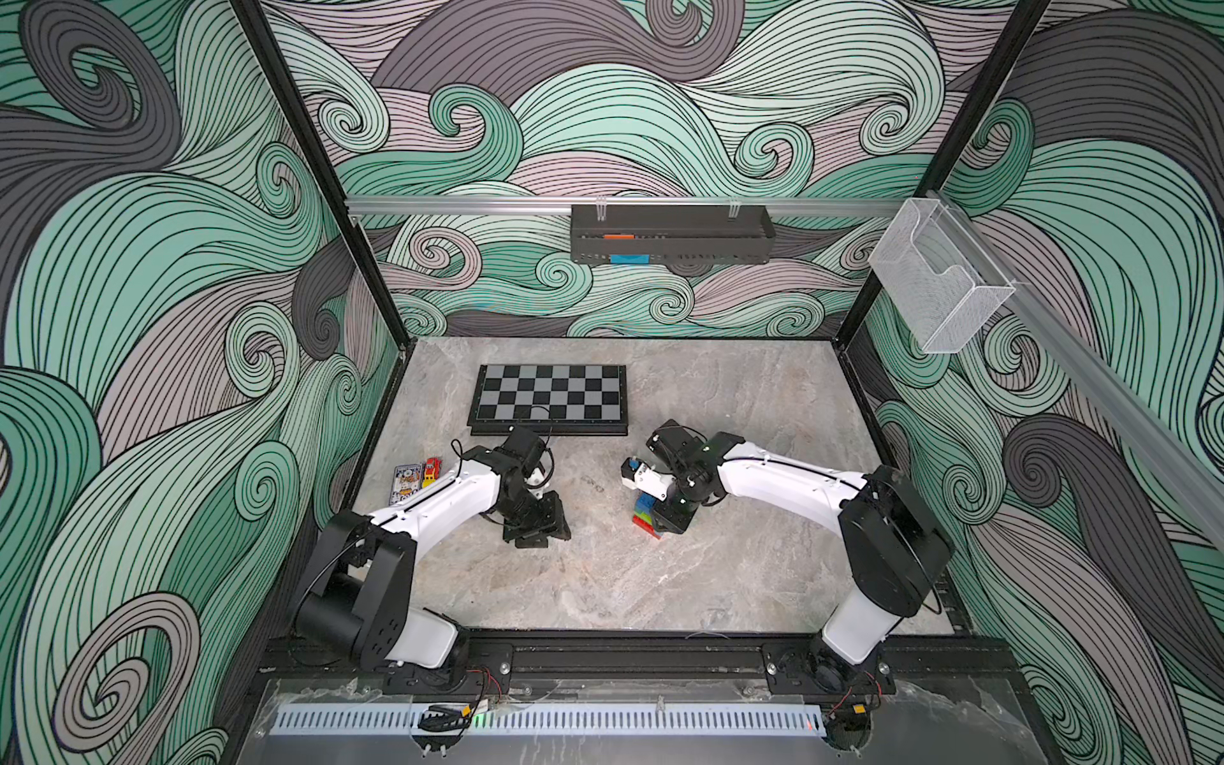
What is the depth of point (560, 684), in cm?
73.4
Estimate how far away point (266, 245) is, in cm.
77.5
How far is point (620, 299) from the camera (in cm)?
119.3
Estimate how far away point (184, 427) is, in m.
0.624
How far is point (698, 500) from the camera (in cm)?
73.7
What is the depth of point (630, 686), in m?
0.736
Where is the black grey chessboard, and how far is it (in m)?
(568, 400), 1.062 m
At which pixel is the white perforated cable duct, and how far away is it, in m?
(502, 718), 0.710 m
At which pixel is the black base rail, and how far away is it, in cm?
(952, 656), 77.7 cm
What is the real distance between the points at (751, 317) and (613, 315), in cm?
36.7
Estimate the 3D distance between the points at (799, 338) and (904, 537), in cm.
85.8
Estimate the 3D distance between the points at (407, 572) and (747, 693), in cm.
58.7
